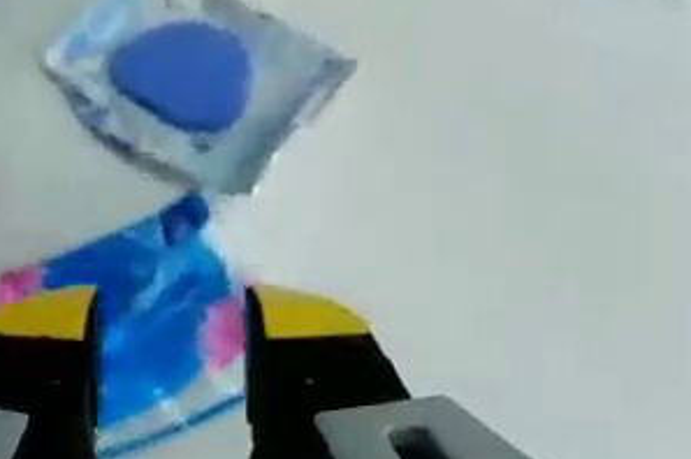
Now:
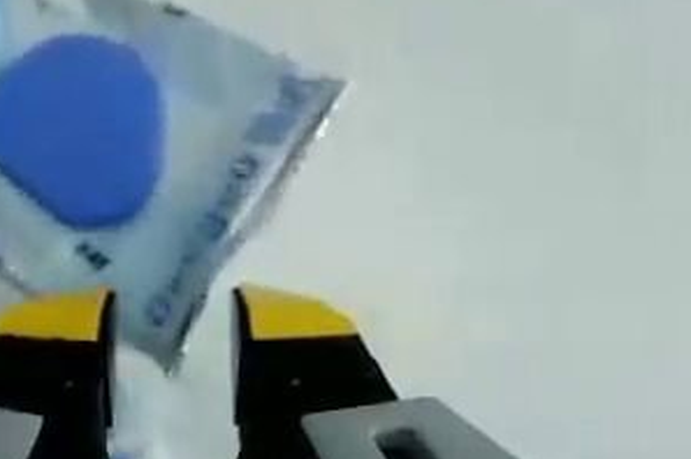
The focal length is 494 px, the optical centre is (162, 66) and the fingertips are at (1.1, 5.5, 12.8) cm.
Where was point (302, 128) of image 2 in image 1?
[334, 81]
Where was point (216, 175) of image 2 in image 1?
[283, 103]
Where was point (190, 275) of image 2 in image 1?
[259, 158]
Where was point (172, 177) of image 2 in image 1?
[254, 105]
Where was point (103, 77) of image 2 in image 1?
[211, 48]
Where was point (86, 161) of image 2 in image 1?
[195, 92]
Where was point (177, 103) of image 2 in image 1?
[261, 66]
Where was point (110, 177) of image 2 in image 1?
[212, 102]
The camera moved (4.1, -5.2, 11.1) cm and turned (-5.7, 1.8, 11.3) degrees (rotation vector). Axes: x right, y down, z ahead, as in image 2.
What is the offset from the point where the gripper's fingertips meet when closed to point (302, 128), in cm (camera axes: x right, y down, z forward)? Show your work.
In image 1: (334, 81)
Lens distortion: small
Without the rotation = (334, 81) rotated by (5.7, -1.8, -11.3) degrees = (313, 0)
Parallax in y = 0 − 128 = -128 px
Pixels from centre = 0 − 66 = -66 px
Depth = (focal length × move down − pixels from centre × move ahead) ÷ parallax = (494 × (-5.2) − (-66) × 11.1) ÷ (-128) = (-2568.8 − (-732.6)) ÷ (-128) = -1836.2 ÷ (-128) = 14.3 cm
Right of the camera = (x − centre x) × depth ÷ focal length = (302 − 162) × 14.3 ÷ 494 = 4.1 cm
Down from the camera = (y − centre y) × depth ÷ focal length = (128 − 66) × 14.3 ÷ 494 = 1.8 cm
Offset = (right, down, depth) − fingertips = (4.1, 1.8, 14.3) − (1.1, 5.5, 12.8) = (3.0, -3.7, 1.5) cm
If I closed now, would that point be between the fingertips? no
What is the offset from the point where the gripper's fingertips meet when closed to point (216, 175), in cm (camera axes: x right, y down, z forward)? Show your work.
In image 1: (283, 103)
Lens distortion: small
Without the rotation = (283, 103) rotated by (5.7, -1.8, -11.3) degrees = (267, 31)
Parallax in y = 31 − 175 = -144 px
Pixels from centre = 31 − 66 = -35 px
Depth = (focal length × move down − pixels from centre × move ahead) ÷ parallax = (494 × (-5.2) − (-35) × 11.1) ÷ (-144) = (-2568.8 − (-388.5)) ÷ (-144) = -2180.3 ÷ (-144) = 15.1 cm
Right of the camera = (x − centre x) × depth ÷ focal length = (216 − 162) × 15.1 ÷ 494 = 1.7 cm
Down from the camera = (y − centre y) × depth ÷ focal length = (175 − 66) × 15.1 ÷ 494 = 3.3 cm
Offset = (right, down, depth) − fingertips = (1.7, 3.3, 15.1) − (1.1, 5.5, 12.8) = (0.6, -2.2, 2.3) cm
If I closed now, would that point be between the fingertips? no
